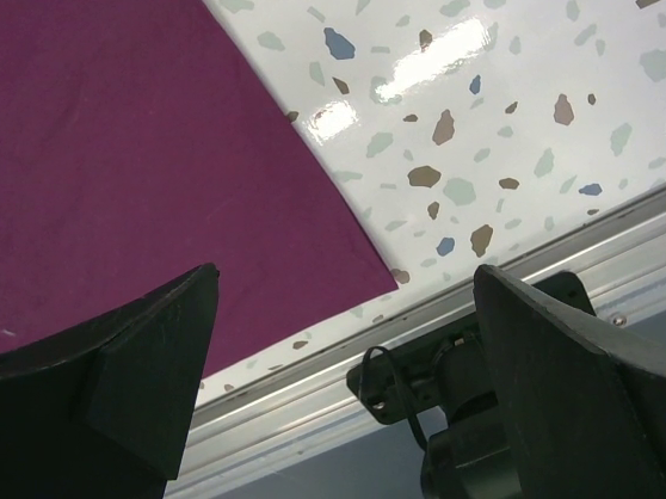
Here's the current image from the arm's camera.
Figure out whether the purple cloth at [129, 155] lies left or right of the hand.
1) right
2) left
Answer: 2
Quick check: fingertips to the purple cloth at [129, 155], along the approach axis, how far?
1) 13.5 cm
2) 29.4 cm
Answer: 1
